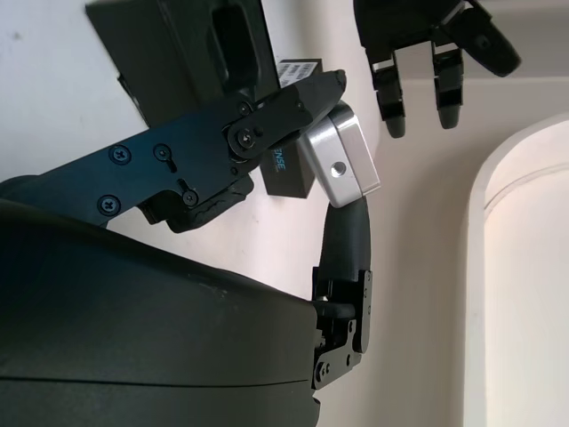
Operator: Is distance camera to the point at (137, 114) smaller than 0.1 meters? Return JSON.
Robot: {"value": false}
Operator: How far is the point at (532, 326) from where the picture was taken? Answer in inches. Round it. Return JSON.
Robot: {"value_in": 27}
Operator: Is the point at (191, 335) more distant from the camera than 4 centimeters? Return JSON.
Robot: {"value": true}
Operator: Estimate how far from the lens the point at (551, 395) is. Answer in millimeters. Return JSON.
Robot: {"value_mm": 620}
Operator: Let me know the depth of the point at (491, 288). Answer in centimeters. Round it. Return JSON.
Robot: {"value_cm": 72}
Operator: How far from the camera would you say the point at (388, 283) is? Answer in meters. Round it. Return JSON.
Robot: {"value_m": 0.76}
